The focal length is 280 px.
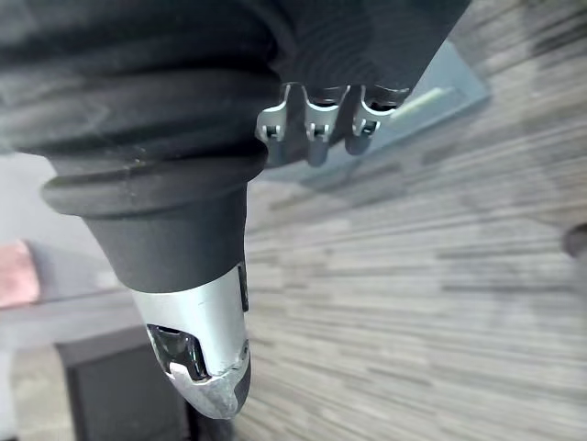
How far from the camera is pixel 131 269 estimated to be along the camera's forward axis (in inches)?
2.79

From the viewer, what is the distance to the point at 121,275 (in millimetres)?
74

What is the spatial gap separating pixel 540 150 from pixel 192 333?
2.029 ft

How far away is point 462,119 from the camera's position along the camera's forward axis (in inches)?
21.25

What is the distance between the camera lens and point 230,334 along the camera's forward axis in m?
0.084

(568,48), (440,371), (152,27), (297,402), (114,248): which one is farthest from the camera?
(297,402)

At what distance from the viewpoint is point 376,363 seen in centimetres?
72.0

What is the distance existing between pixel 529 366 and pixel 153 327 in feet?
2.193

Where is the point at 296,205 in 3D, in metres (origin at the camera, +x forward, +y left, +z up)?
(0.898, -0.030, 0.081)

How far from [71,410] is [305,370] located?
95.2 cm

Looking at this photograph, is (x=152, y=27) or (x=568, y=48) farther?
(x=568, y=48)

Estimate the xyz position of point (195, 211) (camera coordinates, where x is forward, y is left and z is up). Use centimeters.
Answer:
(6.4, 2.1, 0.4)

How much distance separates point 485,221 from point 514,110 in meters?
0.200

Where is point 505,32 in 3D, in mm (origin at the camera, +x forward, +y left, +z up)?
(481, -384, 348)

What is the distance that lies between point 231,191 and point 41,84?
37mm

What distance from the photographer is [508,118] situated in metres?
0.493

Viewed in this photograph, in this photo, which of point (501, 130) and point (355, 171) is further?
point (355, 171)

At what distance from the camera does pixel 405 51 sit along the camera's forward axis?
0.280 feet

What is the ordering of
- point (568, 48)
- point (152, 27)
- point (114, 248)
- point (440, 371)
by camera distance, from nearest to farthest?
point (152, 27)
point (114, 248)
point (568, 48)
point (440, 371)

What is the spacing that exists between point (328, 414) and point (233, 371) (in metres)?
0.923

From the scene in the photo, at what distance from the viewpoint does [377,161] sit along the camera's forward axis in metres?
0.683

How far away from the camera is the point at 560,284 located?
1.504 ft
